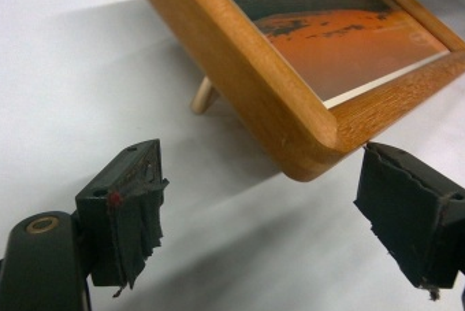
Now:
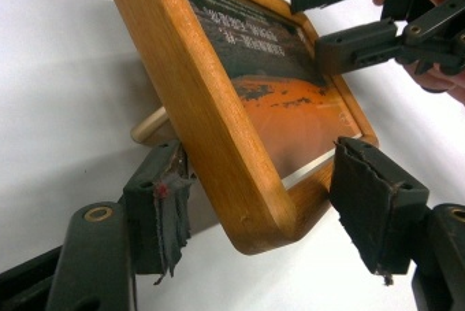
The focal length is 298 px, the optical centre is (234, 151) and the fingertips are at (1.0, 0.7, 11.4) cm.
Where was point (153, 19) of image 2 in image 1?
out of view
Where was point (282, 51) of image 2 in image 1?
out of view
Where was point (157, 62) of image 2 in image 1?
[181, 25]
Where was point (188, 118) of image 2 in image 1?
[215, 65]
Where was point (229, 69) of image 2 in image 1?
[250, 12]
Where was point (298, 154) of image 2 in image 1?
[348, 77]
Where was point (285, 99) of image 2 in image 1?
[325, 29]
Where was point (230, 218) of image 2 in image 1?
[274, 147]
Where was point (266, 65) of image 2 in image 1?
[298, 2]
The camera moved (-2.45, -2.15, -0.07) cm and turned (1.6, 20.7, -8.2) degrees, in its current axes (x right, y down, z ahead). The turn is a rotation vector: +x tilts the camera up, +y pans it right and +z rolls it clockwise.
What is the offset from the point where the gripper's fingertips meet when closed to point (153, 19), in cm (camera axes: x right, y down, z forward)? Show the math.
Same point in image 1: out of view, so can't triangulate
Depth by eye: about 8.5 cm
Right of the camera = (x - centre x) * depth / focal length = (153 - 234) * 8.5 / 298 = -2.3 cm
Down from the camera = (y - centre y) * depth / focal length = (19 - 151) * 8.5 / 298 = -3.8 cm
Offset = (right, down, depth) - fingertips = (-2.3, -3.8, 8.5) - (1.0, 0.7, 11.4) = (-3.3, -4.5, -2.9) cm
If I closed now, would that point be between the fingertips? no
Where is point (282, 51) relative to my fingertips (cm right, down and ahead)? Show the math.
Same point in image 1: out of view, so can't triangulate
Depth by eye: about 16.8 cm
Right of the camera = (x - centre x) * depth / focal length = (282 - 234) * 16.8 / 298 = 2.7 cm
Down from the camera = (y - centre y) * depth / focal length = (51 - 151) * 16.8 / 298 = -5.6 cm
Offset = (right, down, depth) - fingertips = (2.7, -5.6, 16.8) - (1.0, 0.7, 11.4) = (1.7, -6.3, 5.4) cm
If I closed now, would that point be between the fingertips? no
